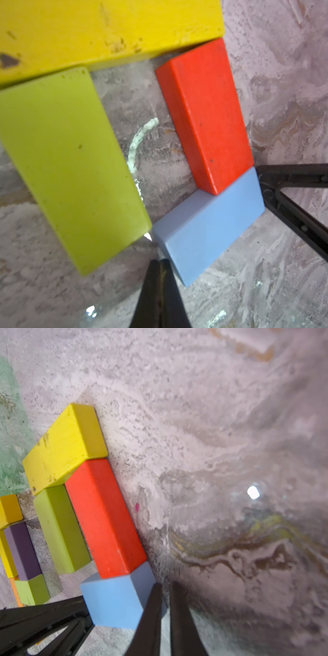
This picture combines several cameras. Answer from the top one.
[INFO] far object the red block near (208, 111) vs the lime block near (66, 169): The red block
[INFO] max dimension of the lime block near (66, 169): 2.3 inches
